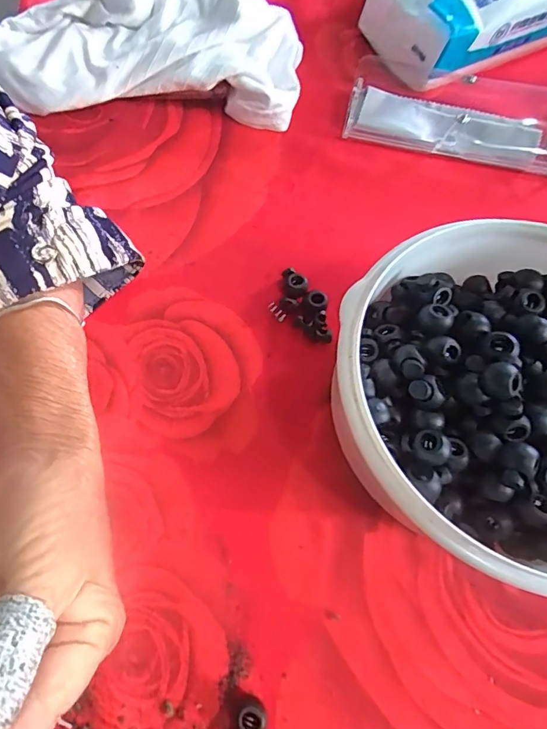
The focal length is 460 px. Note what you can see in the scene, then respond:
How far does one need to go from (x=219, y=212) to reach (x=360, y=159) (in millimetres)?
111

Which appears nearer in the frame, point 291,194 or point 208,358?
point 208,358

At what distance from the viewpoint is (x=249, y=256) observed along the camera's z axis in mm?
305

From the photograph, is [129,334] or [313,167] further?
[313,167]

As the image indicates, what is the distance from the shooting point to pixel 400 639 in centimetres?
24.8

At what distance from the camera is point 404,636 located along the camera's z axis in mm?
249

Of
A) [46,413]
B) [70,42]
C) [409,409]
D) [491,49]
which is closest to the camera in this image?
[46,413]

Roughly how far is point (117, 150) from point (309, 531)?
286 mm

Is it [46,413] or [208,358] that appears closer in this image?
[46,413]

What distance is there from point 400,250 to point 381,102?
18.5cm

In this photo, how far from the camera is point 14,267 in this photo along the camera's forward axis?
217mm

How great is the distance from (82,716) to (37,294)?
0.665ft

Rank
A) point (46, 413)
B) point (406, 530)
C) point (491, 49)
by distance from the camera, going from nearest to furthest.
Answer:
point (46, 413) → point (406, 530) → point (491, 49)

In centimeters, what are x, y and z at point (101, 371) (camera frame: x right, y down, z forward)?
(-10.5, 0.4, 26.4)

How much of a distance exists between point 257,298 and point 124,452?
0.413ft

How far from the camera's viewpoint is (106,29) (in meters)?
0.30

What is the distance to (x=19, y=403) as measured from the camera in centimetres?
20.8

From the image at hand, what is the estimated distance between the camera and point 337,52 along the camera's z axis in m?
0.37

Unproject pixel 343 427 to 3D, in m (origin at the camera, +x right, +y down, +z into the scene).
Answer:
(0.035, 0.033, 0.259)

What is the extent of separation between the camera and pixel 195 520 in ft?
0.81

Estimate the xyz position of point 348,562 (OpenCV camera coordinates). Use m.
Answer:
(0.036, 0.102, 0.256)

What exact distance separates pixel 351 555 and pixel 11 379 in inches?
7.77

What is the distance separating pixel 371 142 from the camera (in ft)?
1.12
